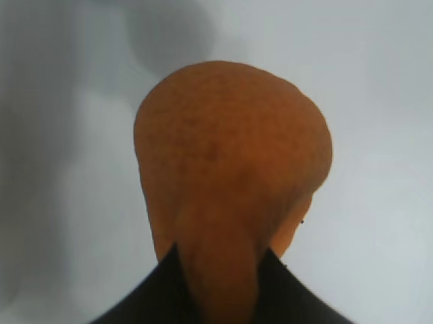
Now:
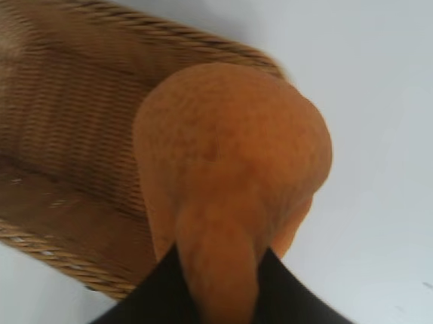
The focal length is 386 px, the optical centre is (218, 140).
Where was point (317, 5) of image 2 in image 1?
out of view
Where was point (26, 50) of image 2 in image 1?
out of view
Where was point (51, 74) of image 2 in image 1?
out of view
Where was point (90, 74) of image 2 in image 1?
out of view
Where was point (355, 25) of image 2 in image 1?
out of view
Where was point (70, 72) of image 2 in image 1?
out of view
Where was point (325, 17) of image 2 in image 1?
out of view
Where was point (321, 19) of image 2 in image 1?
out of view
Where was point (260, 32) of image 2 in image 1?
out of view
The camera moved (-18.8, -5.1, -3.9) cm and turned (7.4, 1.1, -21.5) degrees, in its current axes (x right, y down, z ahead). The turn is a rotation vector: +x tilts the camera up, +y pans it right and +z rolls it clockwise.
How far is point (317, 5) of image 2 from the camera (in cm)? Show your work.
Same point in image 1: out of view, so can't triangulate
Depth ≈ 33.7 cm
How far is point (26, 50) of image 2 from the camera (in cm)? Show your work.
Same point in image 1: out of view, so can't triangulate
Depth ≈ 32.7 cm
